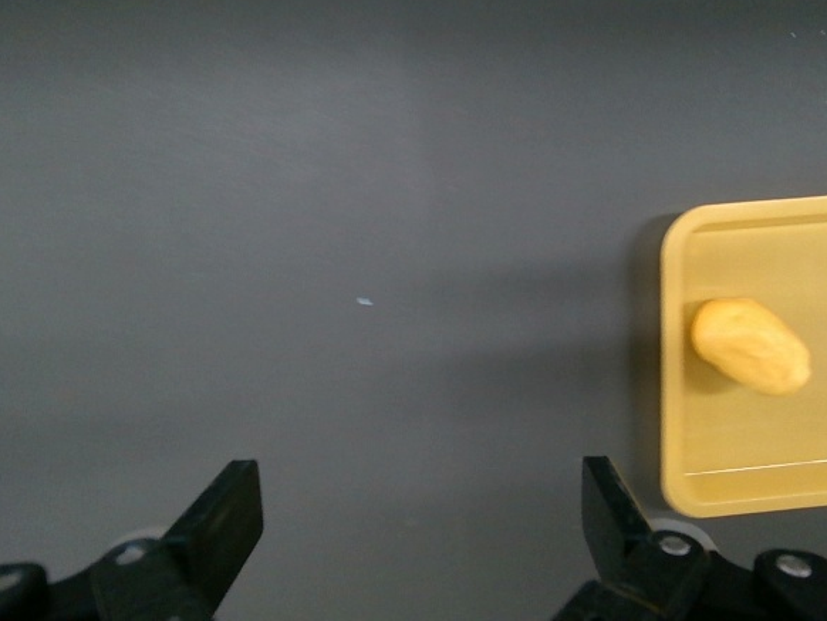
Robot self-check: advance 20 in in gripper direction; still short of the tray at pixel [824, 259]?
No
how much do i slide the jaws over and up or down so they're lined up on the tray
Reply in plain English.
12.4 in right and 2.3 in up in the gripper's own frame.
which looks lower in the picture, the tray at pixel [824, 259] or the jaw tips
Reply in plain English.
The jaw tips are lower in the picture.
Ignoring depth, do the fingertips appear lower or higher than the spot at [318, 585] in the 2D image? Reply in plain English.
In the 2D image, the fingertips appear higher than the spot at [318, 585].
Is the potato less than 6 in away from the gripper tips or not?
No
